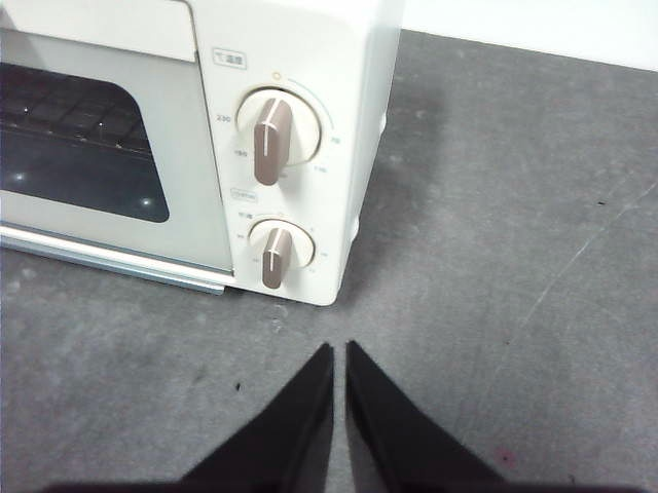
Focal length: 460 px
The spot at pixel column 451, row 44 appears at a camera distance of 0.59 meters.
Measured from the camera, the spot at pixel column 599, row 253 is 0.37 meters away.
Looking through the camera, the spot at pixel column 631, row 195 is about 0.42 meters away.
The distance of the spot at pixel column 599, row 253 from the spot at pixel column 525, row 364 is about 0.13 meters.
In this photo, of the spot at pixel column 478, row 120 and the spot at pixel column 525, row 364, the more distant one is the spot at pixel column 478, row 120.
